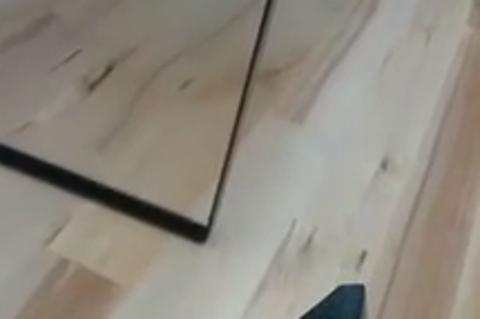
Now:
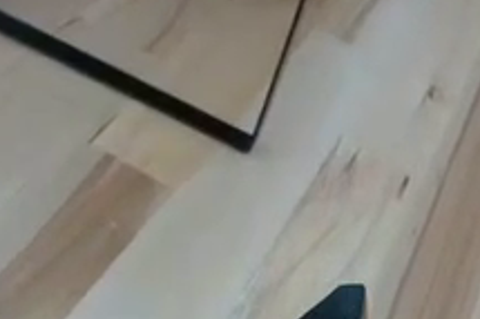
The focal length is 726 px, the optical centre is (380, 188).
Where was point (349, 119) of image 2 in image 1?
[303, 200]
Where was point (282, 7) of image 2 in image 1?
[228, 96]
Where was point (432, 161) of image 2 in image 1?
[387, 235]
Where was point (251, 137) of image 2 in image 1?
[205, 227]
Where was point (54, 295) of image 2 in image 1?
out of view
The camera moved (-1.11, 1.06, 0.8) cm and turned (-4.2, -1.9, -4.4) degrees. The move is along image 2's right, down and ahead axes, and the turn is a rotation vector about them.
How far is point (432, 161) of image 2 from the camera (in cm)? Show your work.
Match in image 1: (387, 235)
Lens distortion: small
Corrected for the turn = (387, 235) rotated by (4.2, 1.9, 4.4) degrees = (409, 183)
Shift in x = 409 − 432 = -23 px
Pixels from centre = 409 − 380 = 29 px
Depth = (focal length × move right − pixels from centre × move ahead) ÷ shift = (726 × (-1.11) − 29 × 0.8) ÷ (-23) = (-805.86 − 23.2) ÷ (-23) = -829.06 ÷ (-23) = 36.0 cm
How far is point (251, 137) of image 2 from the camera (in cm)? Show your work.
Match in image 1: (205, 227)
Lens distortion: small
Corrected for the turn = (205, 227) rotated by (4.2, 1.9, 4.4) degrees = (230, 161)
Shift in y = 161 − 137 = 24 px
Pixels from centre = 161 − 188 = -27 px
Depth = (focal length × move down − pixels from centre × move ahead) ÷ shift = (726 × 1.06 − (-27) × 0.8) ÷ 24 = (769.56 − (-21.6)) ÷ 24 = 791.16 ÷ 24 = 33.0 cm
